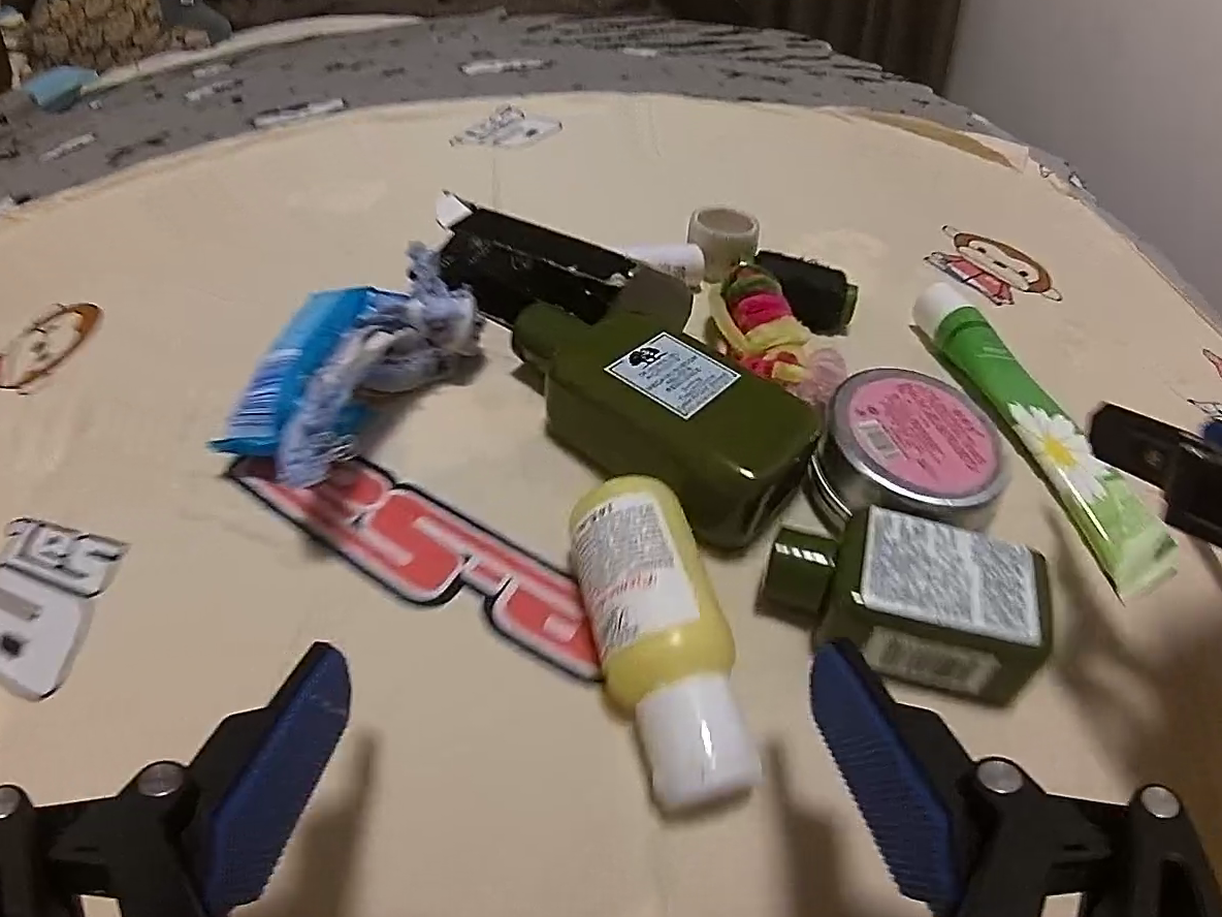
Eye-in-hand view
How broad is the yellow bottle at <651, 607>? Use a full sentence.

The width of the yellow bottle at <651, 607> is 0.031 m.

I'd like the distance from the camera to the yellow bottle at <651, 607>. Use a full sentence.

The depth of the yellow bottle at <651, 607> is 0.137 m.

